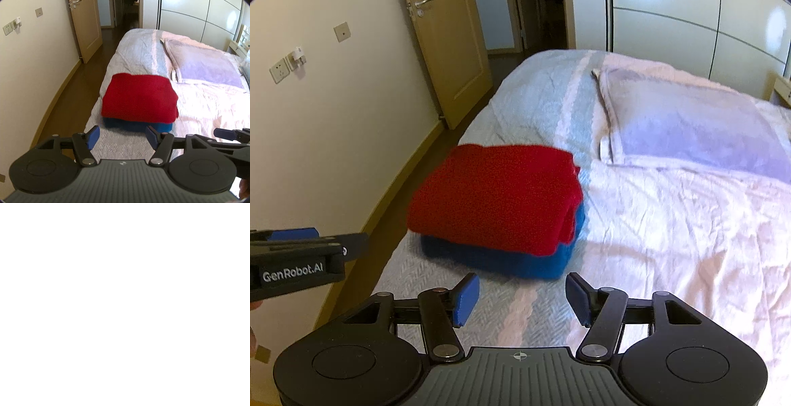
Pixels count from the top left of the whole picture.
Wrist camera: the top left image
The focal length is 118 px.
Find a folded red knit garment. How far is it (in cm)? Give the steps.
Location: (139, 97)
Edge pixels: (104, 95), (177, 100)
Span in the image = √((177 - 104)² + (100 - 95)²) = 73 px
Physical span ≈ 27.2 cm
Depth = focal length × physical span / span in the image = 118 × 27.2 / 73 = 44.0 cm
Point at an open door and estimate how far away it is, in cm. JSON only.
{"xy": [87, 29], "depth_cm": 148.9}
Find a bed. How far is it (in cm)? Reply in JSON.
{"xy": [134, 51], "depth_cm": 75.6}
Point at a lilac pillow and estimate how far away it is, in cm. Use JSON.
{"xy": [208, 70], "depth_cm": 60.4}
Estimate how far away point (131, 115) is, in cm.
39.6
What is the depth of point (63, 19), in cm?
104.0
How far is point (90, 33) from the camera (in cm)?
160.3
